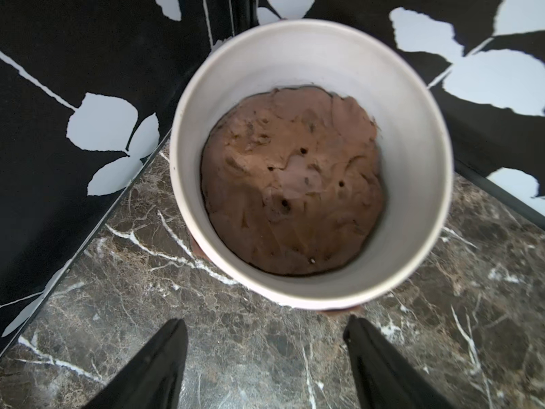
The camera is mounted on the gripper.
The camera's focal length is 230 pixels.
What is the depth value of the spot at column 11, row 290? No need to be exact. About 11 in.
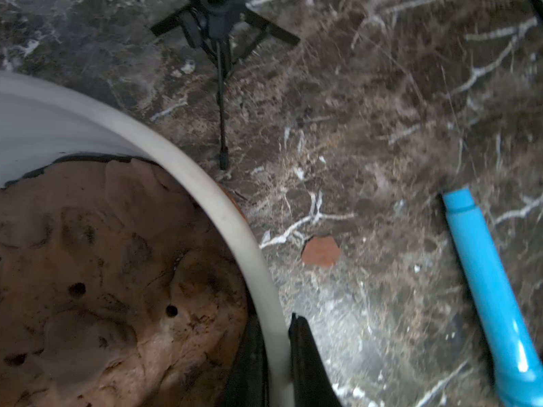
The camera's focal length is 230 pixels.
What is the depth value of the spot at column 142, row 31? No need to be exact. About 10 in.
